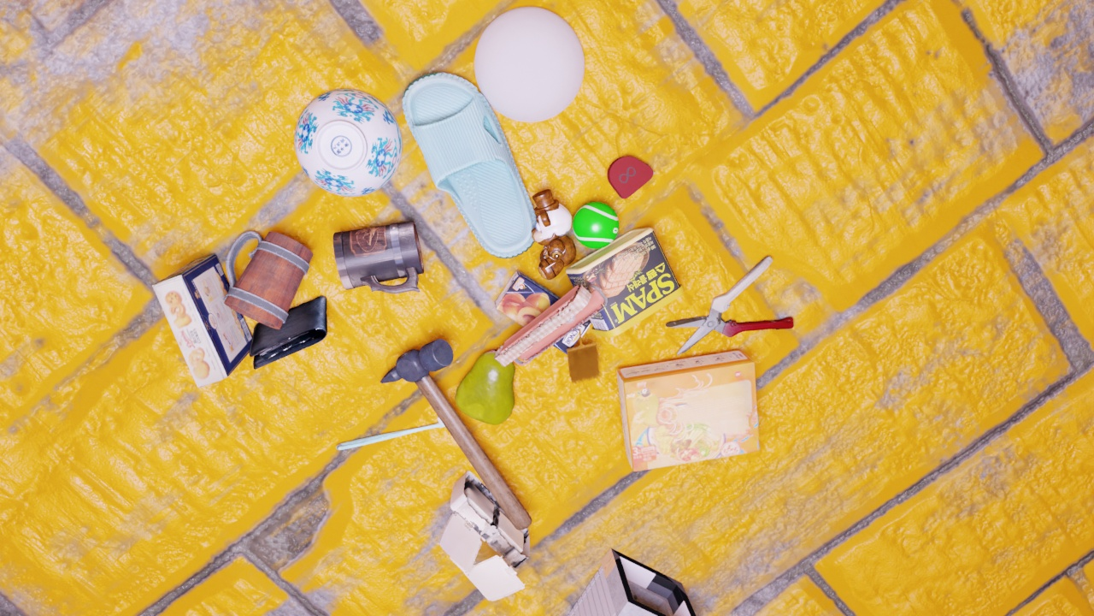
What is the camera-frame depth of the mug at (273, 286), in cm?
105.9
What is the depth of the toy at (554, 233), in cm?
108.3
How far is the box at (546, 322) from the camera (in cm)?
107.7
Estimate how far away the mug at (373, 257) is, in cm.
106.4
